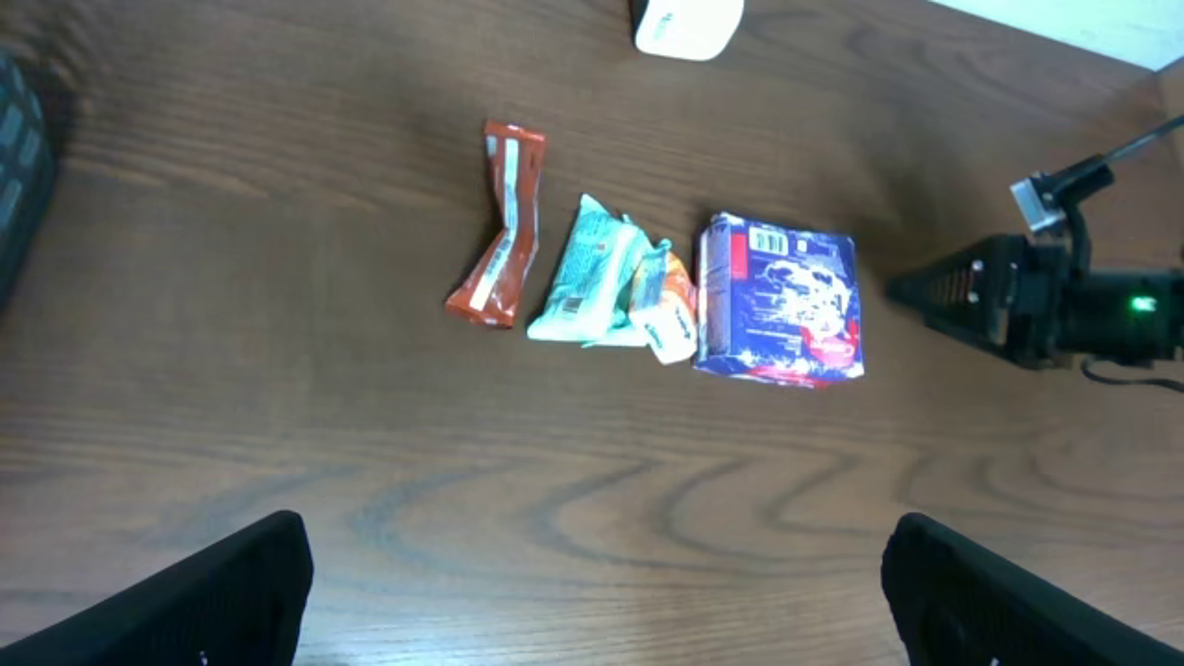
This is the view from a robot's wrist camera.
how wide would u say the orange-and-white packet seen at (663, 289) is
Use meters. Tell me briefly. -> Around 0.047 meters across.
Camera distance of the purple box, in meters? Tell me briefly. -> 0.459 meters from the camera.
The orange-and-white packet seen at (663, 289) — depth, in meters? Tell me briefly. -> 0.430 meters from the camera.
